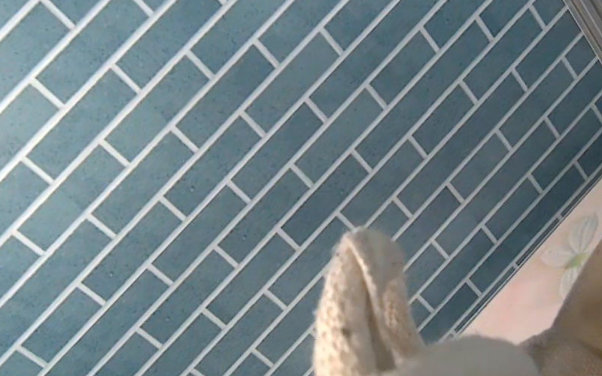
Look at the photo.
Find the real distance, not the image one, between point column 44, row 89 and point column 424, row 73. ~41.5 cm
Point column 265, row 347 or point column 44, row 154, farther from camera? point column 265, row 347
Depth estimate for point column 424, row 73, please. ~60.8 cm
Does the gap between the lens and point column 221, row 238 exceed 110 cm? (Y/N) N
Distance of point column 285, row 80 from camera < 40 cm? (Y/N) N
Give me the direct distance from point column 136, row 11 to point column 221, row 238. ~24.8 cm
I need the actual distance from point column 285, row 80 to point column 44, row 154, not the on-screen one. ~26.0 cm
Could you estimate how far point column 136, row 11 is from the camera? ~53.4 cm
